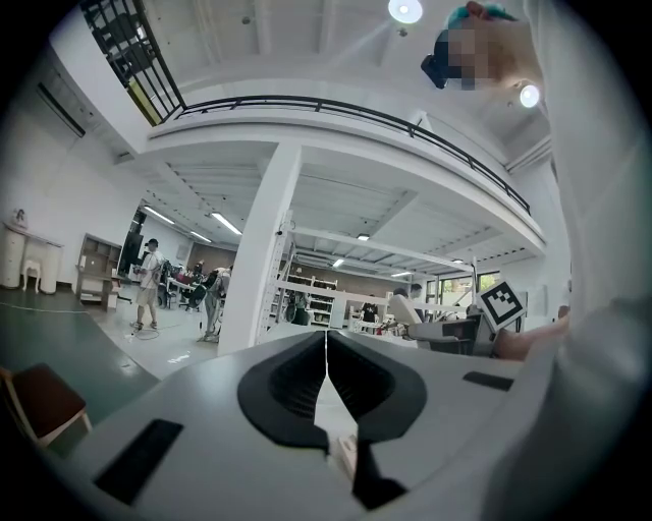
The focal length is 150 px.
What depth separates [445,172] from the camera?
1.31 m

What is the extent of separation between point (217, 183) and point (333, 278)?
3.86 m

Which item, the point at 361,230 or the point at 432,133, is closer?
the point at 432,133

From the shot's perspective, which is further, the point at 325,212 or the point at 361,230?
the point at 361,230

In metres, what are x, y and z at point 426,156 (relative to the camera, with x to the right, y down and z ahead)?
(1.073, -1.064, 1.264)

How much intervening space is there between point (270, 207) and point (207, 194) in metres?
2.78

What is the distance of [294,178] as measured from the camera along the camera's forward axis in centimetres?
127.1

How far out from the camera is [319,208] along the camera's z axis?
8.880ft

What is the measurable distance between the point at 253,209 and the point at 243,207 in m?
2.46

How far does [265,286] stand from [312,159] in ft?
4.08

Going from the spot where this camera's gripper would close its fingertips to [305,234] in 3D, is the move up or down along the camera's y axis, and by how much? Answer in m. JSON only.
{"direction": "up", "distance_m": 0.230}

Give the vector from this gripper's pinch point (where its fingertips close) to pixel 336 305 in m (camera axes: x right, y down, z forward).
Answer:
(0.451, 1.654, 5.182)

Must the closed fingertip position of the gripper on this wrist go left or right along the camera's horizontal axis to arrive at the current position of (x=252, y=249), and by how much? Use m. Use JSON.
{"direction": "left", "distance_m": 0.485}

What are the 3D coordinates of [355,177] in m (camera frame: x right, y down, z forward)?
(0.402, -1.030, 1.828)

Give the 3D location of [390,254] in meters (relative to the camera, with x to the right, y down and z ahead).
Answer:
(0.633, -0.026, 1.389)

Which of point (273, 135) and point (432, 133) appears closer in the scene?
point (273, 135)

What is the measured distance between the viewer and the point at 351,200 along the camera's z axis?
233.3 cm

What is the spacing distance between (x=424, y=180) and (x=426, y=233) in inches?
74.88

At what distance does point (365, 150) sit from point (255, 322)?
66.83 inches

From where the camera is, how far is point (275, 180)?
1100mm

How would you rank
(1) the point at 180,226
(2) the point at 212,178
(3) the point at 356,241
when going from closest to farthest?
(3) the point at 356,241, (2) the point at 212,178, (1) the point at 180,226

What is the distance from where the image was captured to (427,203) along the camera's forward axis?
1950 millimetres

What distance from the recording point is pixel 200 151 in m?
1.29

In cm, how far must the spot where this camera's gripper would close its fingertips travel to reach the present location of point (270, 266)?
102.3

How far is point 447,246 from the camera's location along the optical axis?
3.15 meters

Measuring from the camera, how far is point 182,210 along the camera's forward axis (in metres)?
3.36

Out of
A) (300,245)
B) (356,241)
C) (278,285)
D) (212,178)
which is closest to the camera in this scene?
(278,285)
